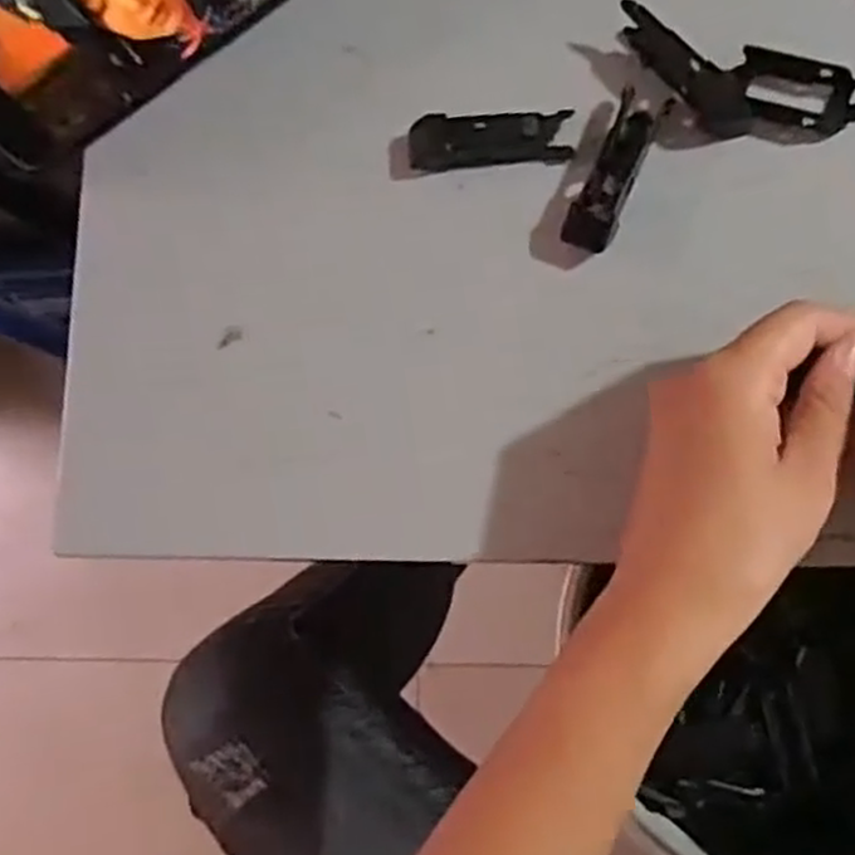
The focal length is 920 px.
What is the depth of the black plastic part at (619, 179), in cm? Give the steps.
Endpoints: (647, 101), (575, 249)
Real span: about 6.5 cm
Apparent span = sqrt((647 - 575)^2 + (249 - 101)^2) = 165 px
Distance from the camera = focal length * real span / apparent span = 920 * 6.5 / 165 = 36.2 cm
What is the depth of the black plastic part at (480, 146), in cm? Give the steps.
Endpoints: (406, 154), (574, 149)
Real span: about 6.8 cm
Apparent span = sqrt((574 - 406)^2 + (154 - 149)^2) = 168 px
Distance from the camera = focal length * real span / apparent span = 920 * 6.8 / 168 = 37.2 cm
